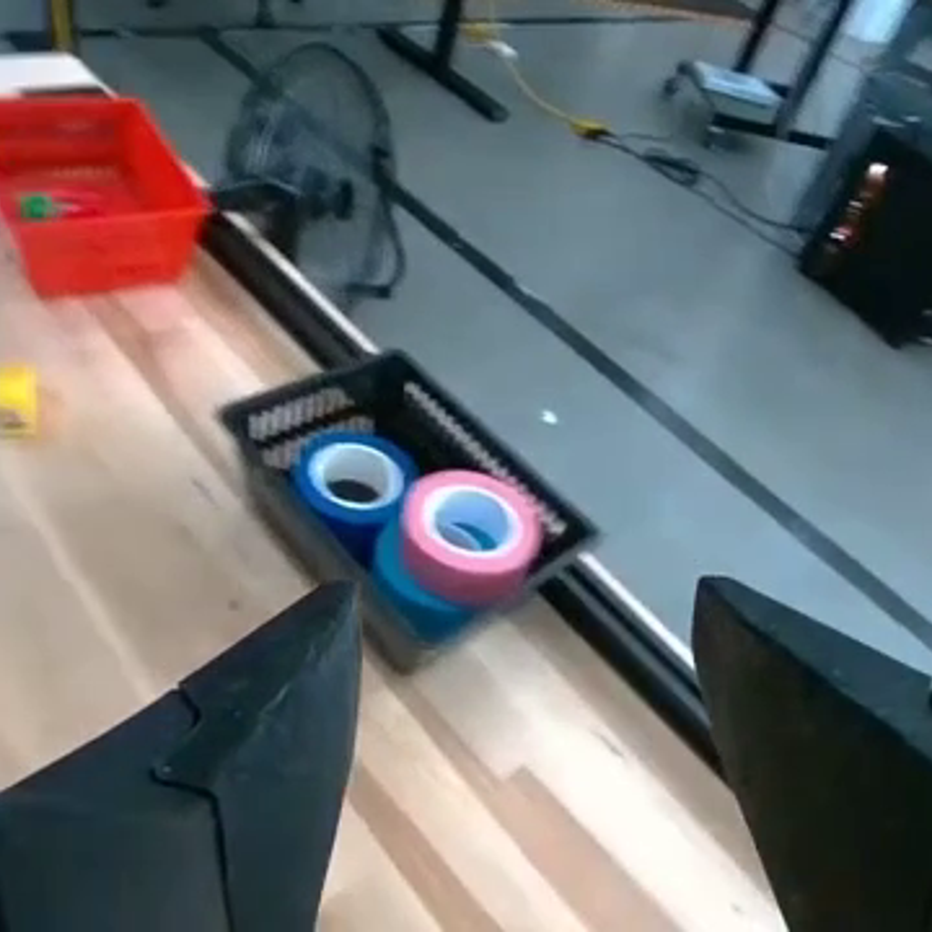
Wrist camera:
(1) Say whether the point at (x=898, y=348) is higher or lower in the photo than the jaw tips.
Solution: Higher
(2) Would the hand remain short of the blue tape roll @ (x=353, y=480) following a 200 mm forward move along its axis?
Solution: Yes
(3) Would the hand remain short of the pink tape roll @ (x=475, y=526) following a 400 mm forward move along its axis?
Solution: No
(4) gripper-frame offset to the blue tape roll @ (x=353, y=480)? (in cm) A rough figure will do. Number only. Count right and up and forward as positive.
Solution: (-7, -10, 30)
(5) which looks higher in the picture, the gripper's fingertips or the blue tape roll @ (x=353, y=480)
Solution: The blue tape roll @ (x=353, y=480)
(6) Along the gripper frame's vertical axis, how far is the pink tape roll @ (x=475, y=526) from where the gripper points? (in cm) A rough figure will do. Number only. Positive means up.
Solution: -11
